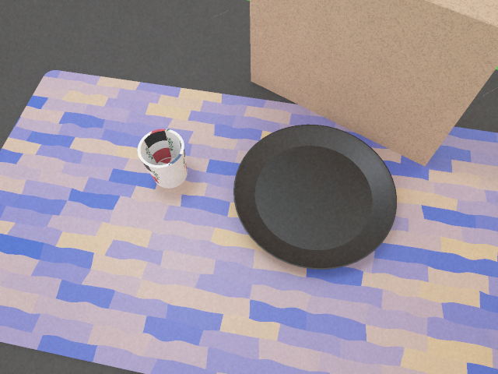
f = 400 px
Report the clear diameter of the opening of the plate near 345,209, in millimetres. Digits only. 167
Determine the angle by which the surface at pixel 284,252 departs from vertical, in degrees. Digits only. 65
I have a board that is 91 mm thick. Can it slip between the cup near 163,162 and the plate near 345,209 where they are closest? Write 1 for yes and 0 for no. 0
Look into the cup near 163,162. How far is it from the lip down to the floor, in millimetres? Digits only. 45
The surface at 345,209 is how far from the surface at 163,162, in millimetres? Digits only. 203
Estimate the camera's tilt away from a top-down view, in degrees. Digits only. 28
